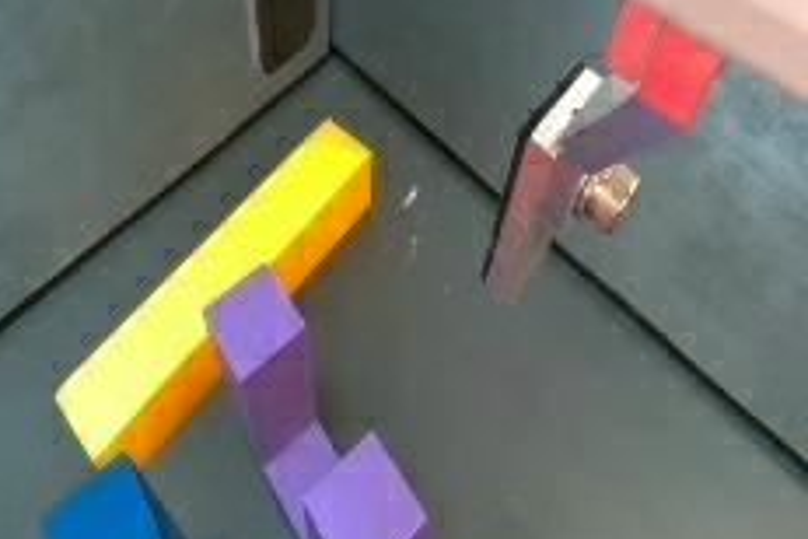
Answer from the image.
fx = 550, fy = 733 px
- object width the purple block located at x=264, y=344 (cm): 3.3
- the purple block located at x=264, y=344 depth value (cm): 20.8
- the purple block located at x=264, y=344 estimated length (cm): 6.6
